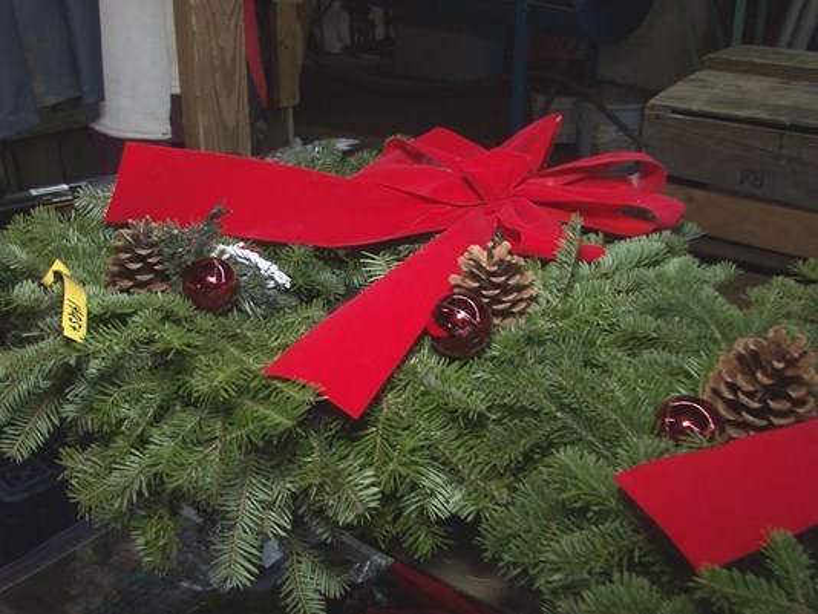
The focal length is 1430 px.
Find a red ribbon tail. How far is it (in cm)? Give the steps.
Position in the image: (379, 323)
Opposite edges: (314, 385), (492, 219)
Apparent span = sqrt((492 - 314)**2 + (385 - 219)**2) = 243 px
Physical span ~ 16.4 cm
Depth = focal length * physical span / apparent span = 1430 * 16.4 / 243 = 96.5 cm
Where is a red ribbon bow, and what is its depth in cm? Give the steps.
Position in the image: (391, 212)
Opposite edges: (111, 221), (680, 207)
Apparent span = sqrt((680 - 111)**2 + (221 - 207)**2) = 569 px
Physical span ~ 45.6 cm
Depth = focal length * physical span / apparent span = 1430 * 45.6 / 569 = 114.6 cm
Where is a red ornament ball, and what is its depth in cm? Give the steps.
Position in the image: (688, 418)
Opposite edges: (656, 417), (723, 423)
Apparent span = sqrt((723 - 656)**2 + (423 - 417)**2) = 67 px
Physical span ~ 4.1 cm
Depth = focal length * physical span / apparent span = 1430 * 4.1 / 67 = 87.5 cm
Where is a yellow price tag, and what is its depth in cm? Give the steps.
Position in the image: (69, 302)
Opposite edges: (55, 261), (81, 342)
Apparent span = sqrt((81 - 55)**2 + (342 - 261)**2) = 85 px
Physical span ~ 6.0 cm
Depth = focal length * physical span / apparent span = 1430 * 6.0 / 85 = 100.9 cm
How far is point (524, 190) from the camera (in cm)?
115.3
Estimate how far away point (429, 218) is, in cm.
112.6
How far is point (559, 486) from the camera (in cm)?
87.0
